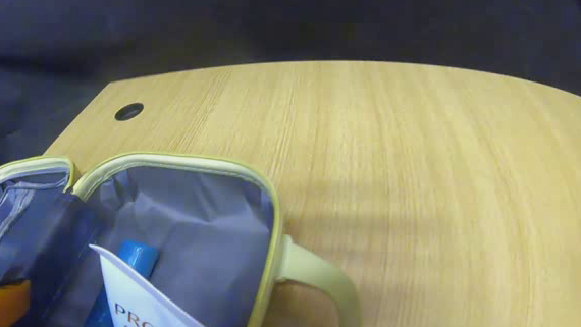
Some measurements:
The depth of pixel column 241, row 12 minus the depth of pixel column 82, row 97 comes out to -16 centimeters.
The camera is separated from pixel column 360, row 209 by 32 centimeters.
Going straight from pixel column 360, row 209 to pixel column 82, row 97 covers 62 centimeters.
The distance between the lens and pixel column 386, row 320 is 23 centimeters.
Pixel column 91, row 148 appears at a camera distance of 45 centimeters.
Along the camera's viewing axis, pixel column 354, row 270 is 27 centimeters out.
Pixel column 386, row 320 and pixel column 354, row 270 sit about 6 centimeters from each other.
